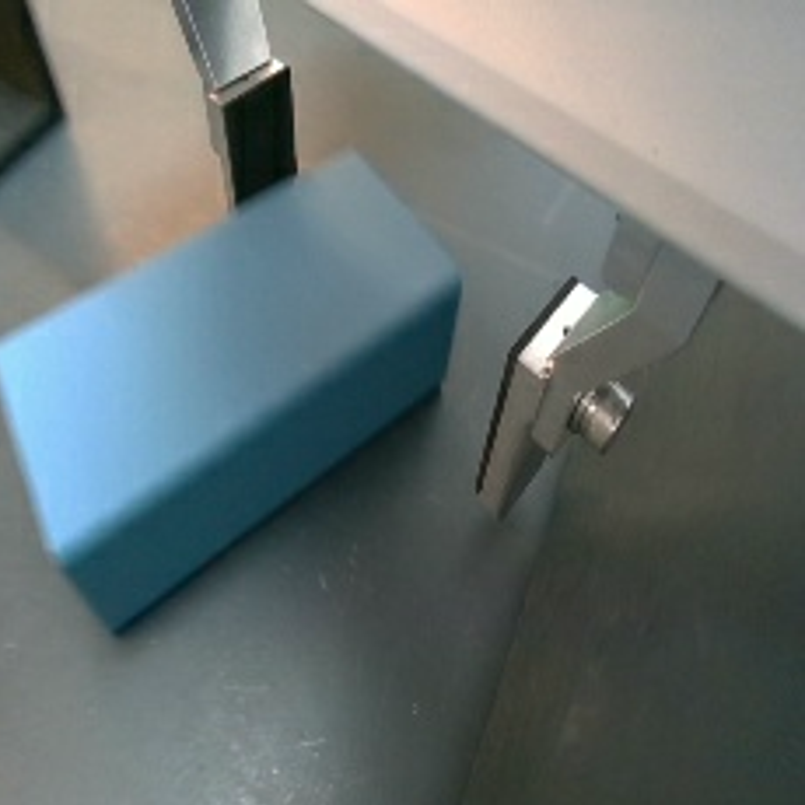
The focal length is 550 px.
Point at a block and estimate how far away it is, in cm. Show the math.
Location: (162, 411)
Endpoints: (33, 504), (411, 215)
Size in the image = sqrt((411 - 33)**2 + (504 - 215)**2) = 476 px
Actual size ~ 10.0 cm
Depth = focal length * actual size / size in the image = 550 * 10.0 / 476 = 11.6 cm
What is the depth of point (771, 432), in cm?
10.0
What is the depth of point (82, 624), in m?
0.13
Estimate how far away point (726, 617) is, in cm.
8.8
